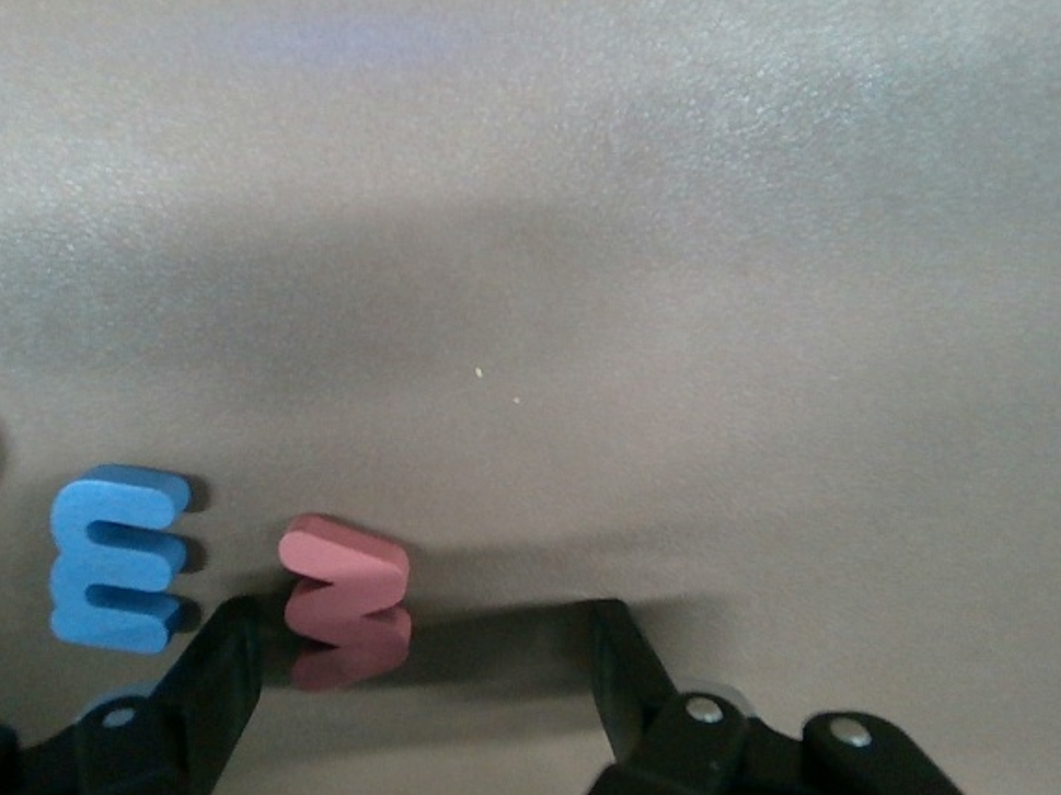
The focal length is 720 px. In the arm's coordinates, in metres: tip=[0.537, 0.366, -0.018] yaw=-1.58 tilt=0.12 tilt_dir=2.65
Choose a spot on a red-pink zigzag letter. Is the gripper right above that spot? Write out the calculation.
Red-pink zigzag letter: at (346, 602)
Spot straight below the gripper: (424, 619)
Gap right in the image ~ -0.012 m
Gap up in the image ~ 0.016 m
Image right, in the arm's axes = (cos(yaw), sin(yaw)) = (cos(-1.58), sin(-1.58)) = (-0.009, -1.000)
Image up, in the arm's axes = (-sin(yaw), cos(yaw)) = (1.000, -0.009)
Move = gap right * image right + gap up * image up = -0.012 * (-0.009, -1.000) + 0.016 * (1.000, -0.009) = (0.016, 0.012) m
Target = tip + move = (0.537, 0.366) + (0.016, 0.012) = (0.553, 0.378) m
Length of the move = sqrt(0.016**2 + 0.012**2) = 0.02000 m
Lined up (within 0.02 m)? 0.02000 >= 0.02, so no
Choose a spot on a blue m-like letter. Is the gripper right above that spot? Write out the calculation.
Blue m-like letter: at (114, 554)
Spot straight below the gripper: (424, 619)
Gap right in the image ~ -0.057 m
Gap up in the image ~ 0.026 m
Image right, in the arm's axes = (cos(yaw), sin(yaw)) = (cos(-1.58), sin(-1.58)) = (-0.009, -1.000)
Image up, in the arm's axes = (-sin(yaw), cos(yaw)) = (1.000, -0.009)
Move = gap right * image right + gap up * image up = -0.057 * (-0.009, -1.000) + 0.026 * (1.000, -0.009) = (0.027, 0.057) m
Target = tip + move = (0.537, 0.366) + (0.027, 0.057) = (0.564, 0.423) m
Length of the move = sqrt(0.027**2 + 0.057**2) = 0.063 m
Lined up (within 0.02 m)? 0.063 >= 0.02, so no
